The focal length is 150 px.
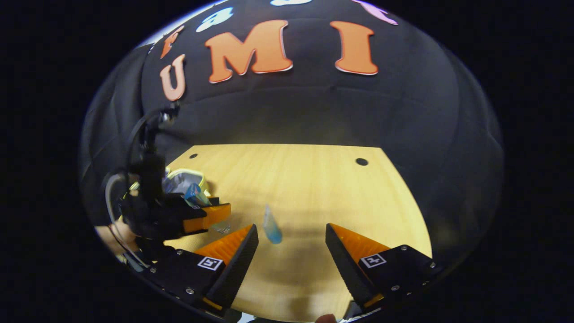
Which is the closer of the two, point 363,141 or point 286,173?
point 286,173

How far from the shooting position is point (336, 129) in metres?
0.570

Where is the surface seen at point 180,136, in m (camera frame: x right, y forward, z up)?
(-0.735, 0.772, 0.228)

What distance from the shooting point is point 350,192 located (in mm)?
380

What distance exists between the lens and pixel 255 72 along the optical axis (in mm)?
434

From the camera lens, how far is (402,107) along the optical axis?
0.403 metres

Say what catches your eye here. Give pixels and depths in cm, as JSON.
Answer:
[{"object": "suitcase", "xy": [183, 178], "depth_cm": 45.9}, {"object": "blue-capped bottle", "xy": [194, 196], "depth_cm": 18.7}]

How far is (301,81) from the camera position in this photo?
44.4 centimetres

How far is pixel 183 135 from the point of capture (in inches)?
29.82

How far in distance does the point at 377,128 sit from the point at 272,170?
1.577 feet

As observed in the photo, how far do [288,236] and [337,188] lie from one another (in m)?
0.210

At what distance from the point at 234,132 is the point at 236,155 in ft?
0.469

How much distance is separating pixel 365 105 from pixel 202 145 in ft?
3.195

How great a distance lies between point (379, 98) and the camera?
41.7 centimetres

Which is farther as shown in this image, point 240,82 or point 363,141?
point 363,141

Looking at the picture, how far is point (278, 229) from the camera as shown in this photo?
30.2 cm

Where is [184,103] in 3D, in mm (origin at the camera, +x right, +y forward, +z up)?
(-562, 573, 390)

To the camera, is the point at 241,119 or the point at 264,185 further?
the point at 241,119
